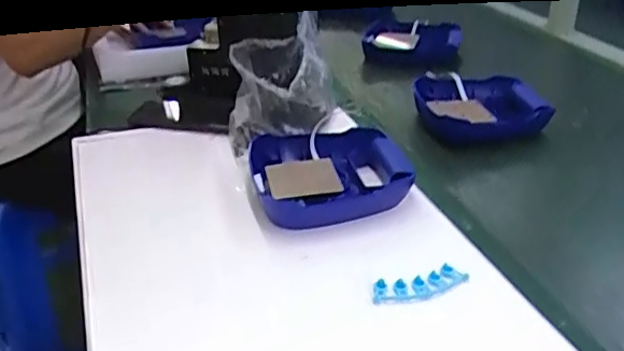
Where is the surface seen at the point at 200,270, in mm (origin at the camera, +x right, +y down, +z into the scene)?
(-233, 199, 1297)

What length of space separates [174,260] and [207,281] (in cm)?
9.0

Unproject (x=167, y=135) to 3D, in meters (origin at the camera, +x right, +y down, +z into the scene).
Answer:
(-0.202, -0.056, 0.867)

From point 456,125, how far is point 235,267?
1.910 ft

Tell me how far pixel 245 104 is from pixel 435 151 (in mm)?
270

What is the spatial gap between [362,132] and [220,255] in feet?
1.763

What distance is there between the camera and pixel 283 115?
0.828 metres

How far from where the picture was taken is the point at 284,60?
907mm

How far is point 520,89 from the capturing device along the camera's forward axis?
0.935 metres

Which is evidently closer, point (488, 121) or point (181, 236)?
point (488, 121)

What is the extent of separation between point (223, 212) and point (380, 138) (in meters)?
0.457

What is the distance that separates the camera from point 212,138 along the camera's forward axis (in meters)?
0.882

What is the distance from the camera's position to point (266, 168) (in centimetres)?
74.3

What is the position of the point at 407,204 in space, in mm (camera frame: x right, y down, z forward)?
(108, 32, 700)

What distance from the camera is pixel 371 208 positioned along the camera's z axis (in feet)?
2.279

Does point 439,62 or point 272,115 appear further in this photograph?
point 439,62

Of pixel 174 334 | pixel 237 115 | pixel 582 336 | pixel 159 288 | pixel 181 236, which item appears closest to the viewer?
pixel 582 336

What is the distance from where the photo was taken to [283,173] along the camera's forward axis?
0.731 meters

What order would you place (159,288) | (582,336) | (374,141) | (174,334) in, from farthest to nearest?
(174,334), (159,288), (374,141), (582,336)

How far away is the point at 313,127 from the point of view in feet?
2.621

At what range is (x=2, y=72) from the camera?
0.944 metres

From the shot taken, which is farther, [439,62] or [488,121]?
[439,62]

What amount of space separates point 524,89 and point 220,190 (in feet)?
1.695
